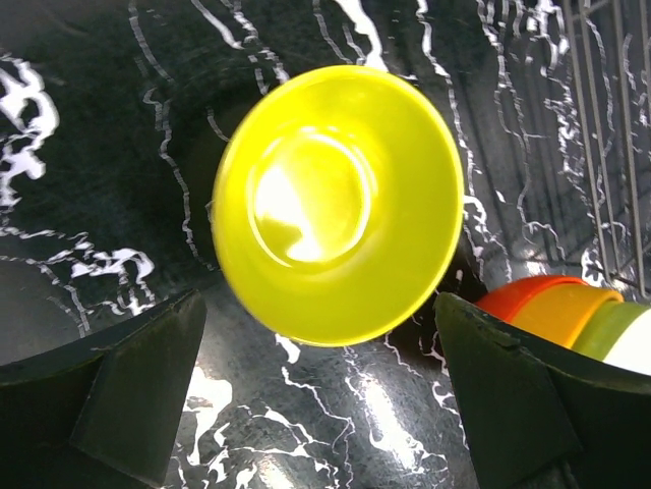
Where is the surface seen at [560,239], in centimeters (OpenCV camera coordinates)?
(18.0, -0.6, 30.3)

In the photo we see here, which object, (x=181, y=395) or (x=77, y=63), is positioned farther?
(x=77, y=63)

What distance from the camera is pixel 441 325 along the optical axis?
0.469 ft

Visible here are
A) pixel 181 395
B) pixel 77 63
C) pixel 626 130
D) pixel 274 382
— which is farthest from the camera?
pixel 626 130

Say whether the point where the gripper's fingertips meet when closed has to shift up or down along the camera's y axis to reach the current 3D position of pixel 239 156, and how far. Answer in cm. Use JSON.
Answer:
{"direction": "up", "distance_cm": 5.2}

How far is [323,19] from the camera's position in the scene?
0.190 metres

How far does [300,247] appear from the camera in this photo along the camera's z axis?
0.654 ft

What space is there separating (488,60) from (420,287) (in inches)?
5.96

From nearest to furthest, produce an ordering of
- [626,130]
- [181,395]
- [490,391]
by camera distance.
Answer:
[490,391], [181,395], [626,130]

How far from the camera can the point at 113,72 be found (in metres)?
0.158

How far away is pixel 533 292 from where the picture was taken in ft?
0.699

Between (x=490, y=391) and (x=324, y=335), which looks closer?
(x=490, y=391)

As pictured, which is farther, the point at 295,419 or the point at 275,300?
the point at 295,419

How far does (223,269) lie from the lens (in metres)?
0.143

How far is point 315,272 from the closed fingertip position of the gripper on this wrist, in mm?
54

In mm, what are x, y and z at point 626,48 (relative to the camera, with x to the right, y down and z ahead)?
(220, -147, 289)

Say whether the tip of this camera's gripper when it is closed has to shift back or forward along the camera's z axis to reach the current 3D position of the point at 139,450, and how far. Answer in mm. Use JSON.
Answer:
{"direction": "back", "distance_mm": 54}

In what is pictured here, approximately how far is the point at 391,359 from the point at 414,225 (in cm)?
10.0

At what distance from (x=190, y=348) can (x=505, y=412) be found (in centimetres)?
9.6

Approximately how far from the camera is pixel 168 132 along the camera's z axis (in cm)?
17.1

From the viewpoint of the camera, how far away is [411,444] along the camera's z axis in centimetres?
28.0

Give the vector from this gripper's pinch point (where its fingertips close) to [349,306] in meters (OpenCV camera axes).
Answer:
(0.013, 0.008, 0.040)

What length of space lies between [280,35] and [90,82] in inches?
3.31

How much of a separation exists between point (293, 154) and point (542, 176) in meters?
0.192

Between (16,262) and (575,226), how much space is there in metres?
0.353

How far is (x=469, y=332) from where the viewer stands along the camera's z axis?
116 mm

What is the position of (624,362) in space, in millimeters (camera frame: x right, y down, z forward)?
(139, 53, 183)
